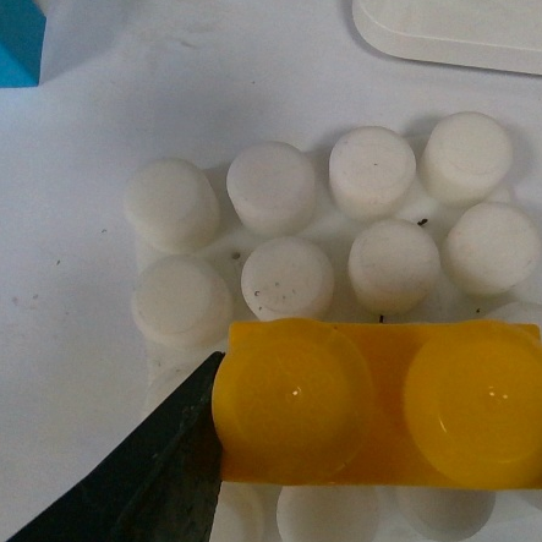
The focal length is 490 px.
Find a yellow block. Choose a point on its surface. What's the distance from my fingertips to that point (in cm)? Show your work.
Where the fingertips would meet: pixel (379, 372), depth ≈ 10.2 cm
Yellow block: pixel (460, 405), depth ≈ 7.4 cm
Ahead = object depth − fingertip depth = 7.4 − 10.2 = -2.8 cm
Right of the fingertips ≈ 1.0 cm
Down from the fingertips ≈ 0.0 cm
Straight-line distance = √(ahead² + right² + down²) = √((-2.8)² + 1.0² + 0.0²) = 3.0 cm
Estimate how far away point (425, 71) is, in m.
0.192
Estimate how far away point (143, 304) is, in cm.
13.6
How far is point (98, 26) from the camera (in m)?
0.189
